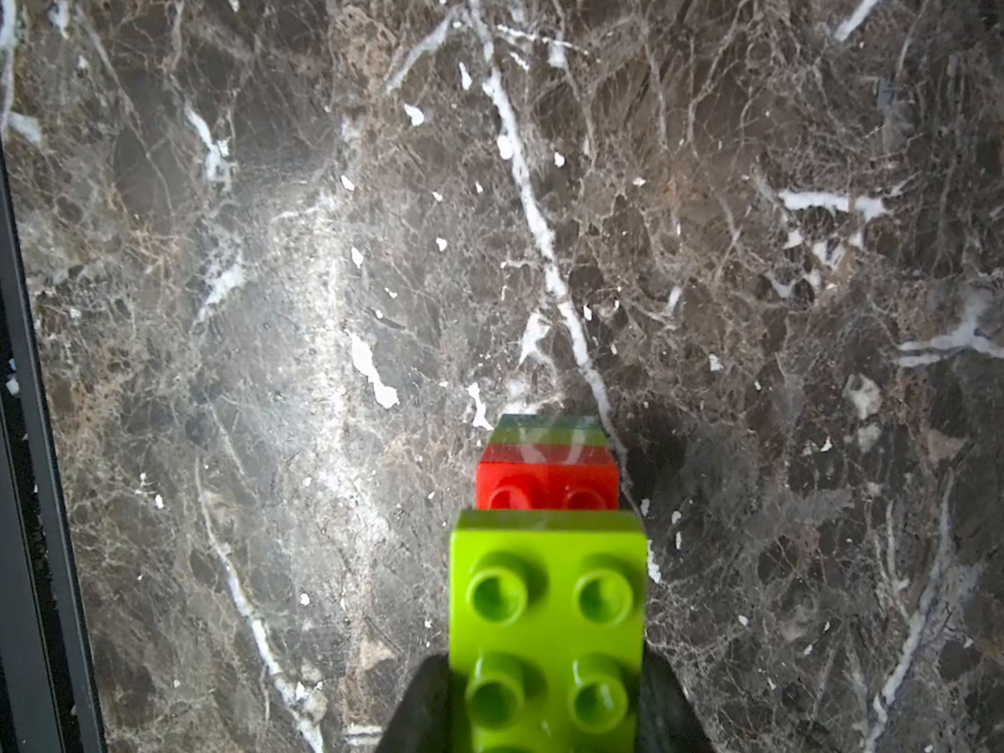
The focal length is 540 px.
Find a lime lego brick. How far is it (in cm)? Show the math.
Pixel: (547, 573)
Edge pixels: (451, 671), (638, 673)
Size in the image = √((638 - 451)² + (673 - 671)²) = 187 px
Actual size ≈ 2.9 cm
Depth = focal length · actual size / size in the image = 540 · 2.9 / 187 = 8.4 cm
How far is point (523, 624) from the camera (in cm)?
8.3
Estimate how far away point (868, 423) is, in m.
0.209
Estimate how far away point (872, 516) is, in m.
0.214
